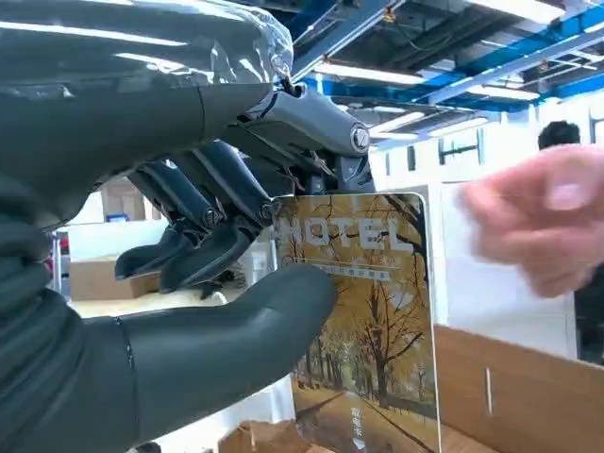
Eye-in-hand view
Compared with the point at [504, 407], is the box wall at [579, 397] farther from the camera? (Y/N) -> N
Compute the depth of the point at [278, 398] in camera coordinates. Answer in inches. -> about 13.3 in
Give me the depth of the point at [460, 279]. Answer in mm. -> about 377 mm
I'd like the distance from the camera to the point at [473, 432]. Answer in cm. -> about 21.8 cm
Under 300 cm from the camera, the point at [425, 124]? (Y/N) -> N
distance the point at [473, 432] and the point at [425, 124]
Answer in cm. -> about 546.4 cm
